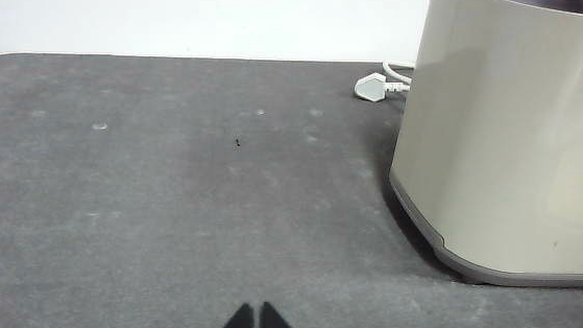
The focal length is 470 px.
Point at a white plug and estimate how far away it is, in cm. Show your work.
Position in the image: (372, 87)
Opposite edges: (376, 73), (384, 97)
Size in the image = √((384 − 376)² + (97 − 73)²) = 25 px
Actual size ≈ 3.1 cm
Distance = focal length × actual size ÷ size in the image = 470 × 3.1 ÷ 25 = 58.3 cm
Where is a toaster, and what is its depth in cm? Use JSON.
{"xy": [486, 169], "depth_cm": 27.0}
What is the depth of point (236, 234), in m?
0.35
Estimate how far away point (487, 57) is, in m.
0.25
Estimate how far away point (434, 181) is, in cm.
31.2
